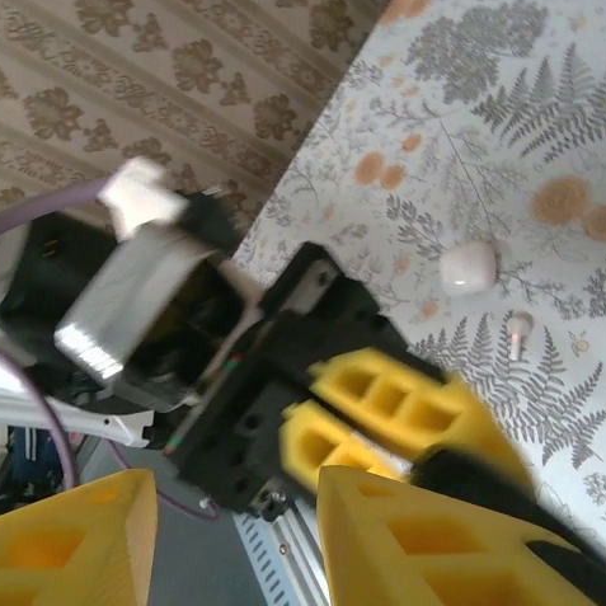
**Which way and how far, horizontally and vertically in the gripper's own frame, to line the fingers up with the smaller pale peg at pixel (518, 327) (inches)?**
Right by 8.6 in, down by 4.1 in.

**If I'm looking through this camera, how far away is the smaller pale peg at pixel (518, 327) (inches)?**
14.7 in.

